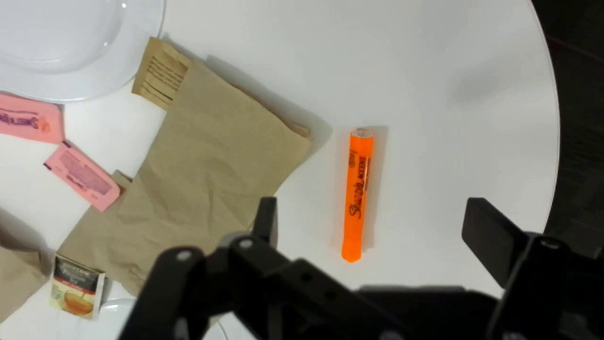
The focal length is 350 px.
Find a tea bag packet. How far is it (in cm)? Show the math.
Pixel: (78, 287)
Edges: (52, 279), (102, 299)
Size in pixels = sqrt((102 - 52)**2 + (299 - 279)**2) = 54 px
Physical size ~ 5.1 cm
Depth = focal length * physical size / size in pixels = 350 * 5.1 / 54 = 33.1 cm
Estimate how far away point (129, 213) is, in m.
0.303
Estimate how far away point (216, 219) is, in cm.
30.4
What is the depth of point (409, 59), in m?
0.247
